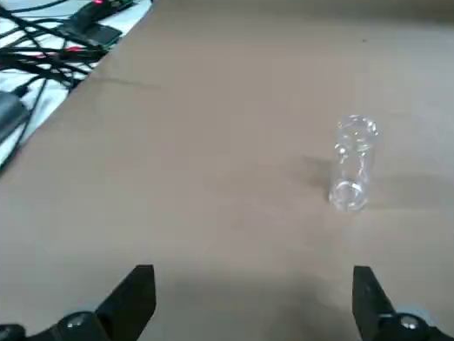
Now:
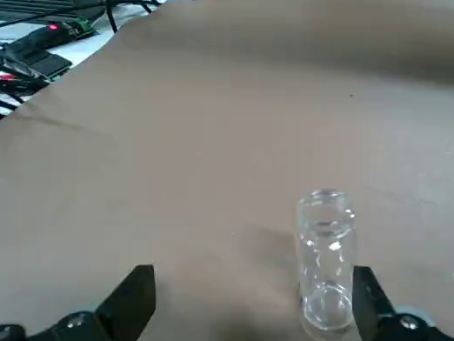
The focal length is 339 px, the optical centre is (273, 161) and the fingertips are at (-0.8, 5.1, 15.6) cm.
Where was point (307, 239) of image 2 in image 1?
[341, 147]
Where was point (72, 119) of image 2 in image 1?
[136, 78]
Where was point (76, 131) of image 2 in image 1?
[142, 87]
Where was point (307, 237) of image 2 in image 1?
[341, 146]
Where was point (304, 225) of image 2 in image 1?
[340, 138]
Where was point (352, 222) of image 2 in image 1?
[375, 139]
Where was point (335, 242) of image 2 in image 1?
[360, 152]
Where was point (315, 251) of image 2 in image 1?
[345, 157]
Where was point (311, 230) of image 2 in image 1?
[345, 141]
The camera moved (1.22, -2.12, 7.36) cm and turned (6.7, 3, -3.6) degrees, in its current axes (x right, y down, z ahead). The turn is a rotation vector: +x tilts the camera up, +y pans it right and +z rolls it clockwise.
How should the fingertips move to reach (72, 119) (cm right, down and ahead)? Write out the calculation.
In image 1: (136, 78)
Lens distortion: small
Corrected for the turn = (136, 78) rotated by (-6.7, -3, 3.6) degrees = (123, 109)
Parallax in x = 123 - 72 = 51 px
Pixels from centre = 123 - 273 = -150 px
Depth = (focal length * move right - pixels from centre * move ahead) / parallax = (339 * 1.22 - (-150) * 7.36) / 51 = (413.58 - (-1104)) / 51 = 1517.58 / 51 = 29.8 cm
Right of the camera ≈ -17.9 cm
Down from the camera ≈ -3.7 cm
Offset = (right, down, depth) - fingertips = (-17.9, -3.7, 29.8) - (-0.8, 5.1, 15.6) = (-17.1, -8.8, 14.2) cm
Between the fingers? no
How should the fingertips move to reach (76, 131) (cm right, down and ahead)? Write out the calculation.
In image 1: (142, 87)
Lens distortion: small
Corrected for the turn = (142, 87) rotated by (-6.7, -3, 3.6) degrees = (128, 118)
Parallax in x = 128 - 76 = 52 px
Pixels from centre = 128 - 273 = -145 px
Depth = (focal length * move right - pixels from centre * move ahead) / parallax = (339 * 1.22 - (-145) * 7.36) / 52 = (413.58 - (-1067.2)) / 52 = 1480.78 / 52 = 28.5 cm
Right of the camera = (x - centre x) * depth / focal length = (76 - 273) * 28.5 / 339 = -16.6 cm
Down from the camera = (y - centre y) * depth / focal length = (131 - 161) * 28.5 / 339 = -2.5 cm
Offset = (right, down, depth) - fingertips = (-16.6, -2.5, 28.5) - (-0.8, 5.1, 15.6) = (-15.8, -7.6, 12.9) cm
Between the fingers? no
